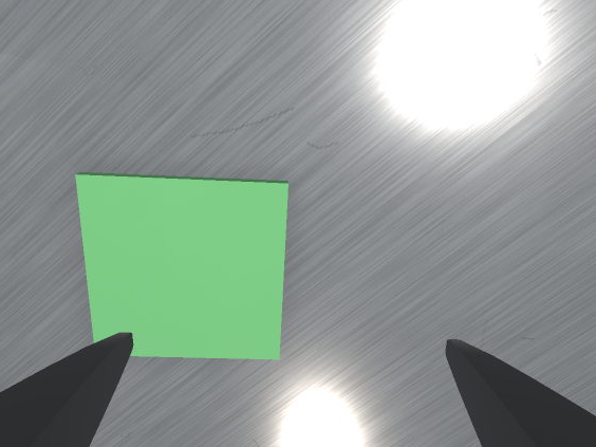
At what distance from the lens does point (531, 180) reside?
0.524 feet

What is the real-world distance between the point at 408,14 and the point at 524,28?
0.04 meters

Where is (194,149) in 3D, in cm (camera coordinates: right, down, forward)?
(-3.6, -2.6, 15.0)

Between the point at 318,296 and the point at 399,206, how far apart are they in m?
0.05

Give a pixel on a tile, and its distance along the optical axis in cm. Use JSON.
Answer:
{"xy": [185, 262], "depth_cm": 15.9}

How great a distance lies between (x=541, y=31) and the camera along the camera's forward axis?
143 mm

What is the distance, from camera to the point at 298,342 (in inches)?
6.99

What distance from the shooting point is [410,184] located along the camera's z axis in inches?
6.22

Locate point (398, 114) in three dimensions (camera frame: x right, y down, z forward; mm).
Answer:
(35, -37, 150)

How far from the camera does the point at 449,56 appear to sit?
0.473 ft

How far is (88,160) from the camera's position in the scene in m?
0.15

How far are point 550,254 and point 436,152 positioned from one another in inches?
2.47

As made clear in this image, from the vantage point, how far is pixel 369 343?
17.9 cm

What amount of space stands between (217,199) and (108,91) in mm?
50

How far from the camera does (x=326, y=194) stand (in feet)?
0.52

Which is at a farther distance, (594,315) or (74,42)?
(594,315)
